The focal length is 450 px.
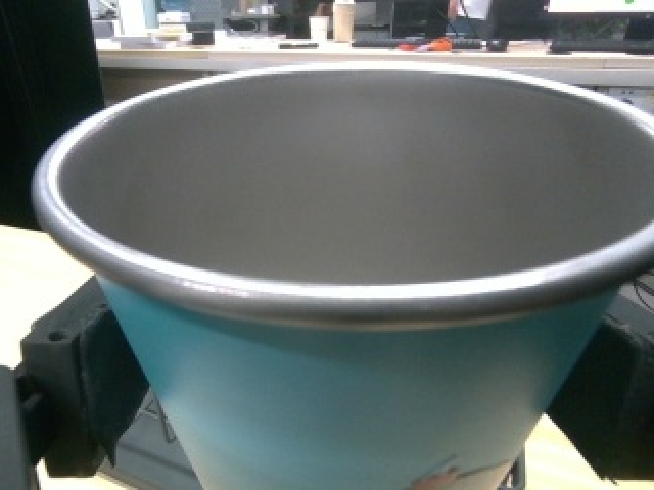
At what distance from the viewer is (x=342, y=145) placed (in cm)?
11.1

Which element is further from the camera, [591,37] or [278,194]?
[591,37]

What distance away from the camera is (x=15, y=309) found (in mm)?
391

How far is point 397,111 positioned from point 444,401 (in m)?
0.073

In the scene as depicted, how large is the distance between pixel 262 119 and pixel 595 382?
0.271ft

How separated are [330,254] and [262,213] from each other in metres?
0.024

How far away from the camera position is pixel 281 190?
0.368 ft

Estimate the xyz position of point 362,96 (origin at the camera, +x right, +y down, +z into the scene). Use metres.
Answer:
(0.008, -0.035, 0.105)

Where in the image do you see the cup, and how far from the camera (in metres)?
[368, 307], 0.039 metres

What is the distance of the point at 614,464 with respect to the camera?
0.244 feet

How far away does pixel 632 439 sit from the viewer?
7.3 cm

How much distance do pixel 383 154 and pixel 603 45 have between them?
1.654 meters

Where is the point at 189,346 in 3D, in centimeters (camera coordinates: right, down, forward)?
(-1.5, 1.1, 4.7)

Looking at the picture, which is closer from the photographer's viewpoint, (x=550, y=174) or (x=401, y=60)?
(x=550, y=174)

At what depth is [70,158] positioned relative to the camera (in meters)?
0.064

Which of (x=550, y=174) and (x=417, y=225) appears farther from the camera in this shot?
(x=417, y=225)

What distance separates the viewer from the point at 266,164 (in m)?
0.108

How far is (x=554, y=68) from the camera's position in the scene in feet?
4.248
